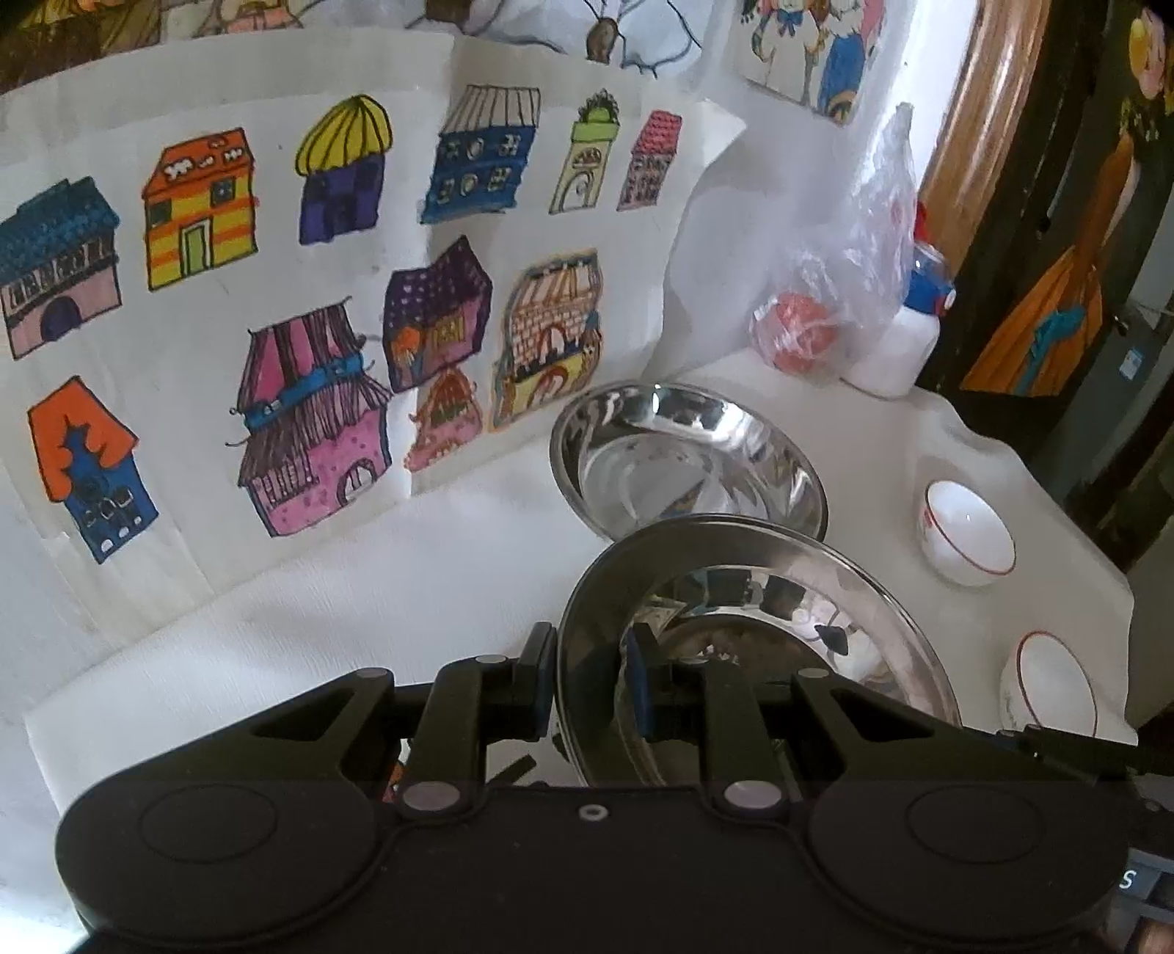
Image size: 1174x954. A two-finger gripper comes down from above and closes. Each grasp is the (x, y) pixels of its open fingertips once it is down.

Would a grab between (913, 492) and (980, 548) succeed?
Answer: No

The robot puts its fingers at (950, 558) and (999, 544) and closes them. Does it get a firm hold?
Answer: Yes

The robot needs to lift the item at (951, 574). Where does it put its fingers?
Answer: [[911, 500], [952, 597]]

